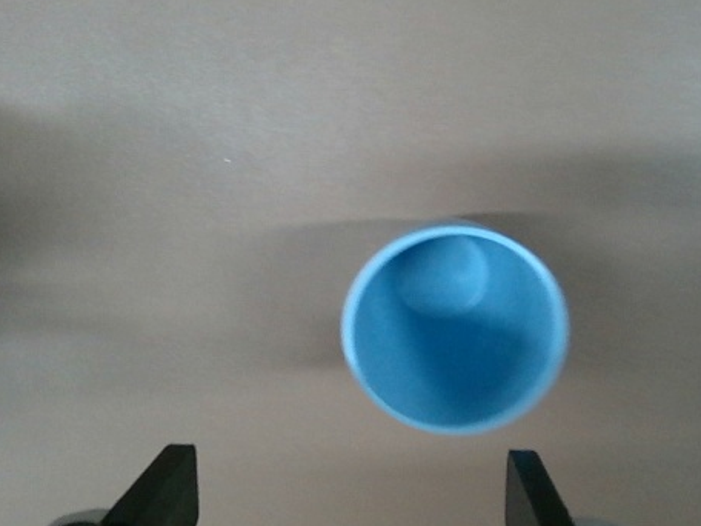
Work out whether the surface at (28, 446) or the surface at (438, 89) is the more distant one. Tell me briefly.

My answer is the surface at (28, 446).

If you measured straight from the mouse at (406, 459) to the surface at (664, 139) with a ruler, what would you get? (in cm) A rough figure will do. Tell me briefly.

I'd need a view that shows the mouse, and this one doesn't.

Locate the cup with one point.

(455, 331)

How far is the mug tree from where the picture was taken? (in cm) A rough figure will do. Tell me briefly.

No mug tree in view, so I can't say.

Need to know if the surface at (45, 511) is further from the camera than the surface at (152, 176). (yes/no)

yes

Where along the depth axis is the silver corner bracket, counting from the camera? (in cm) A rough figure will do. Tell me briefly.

I can't see the silver corner bracket here.

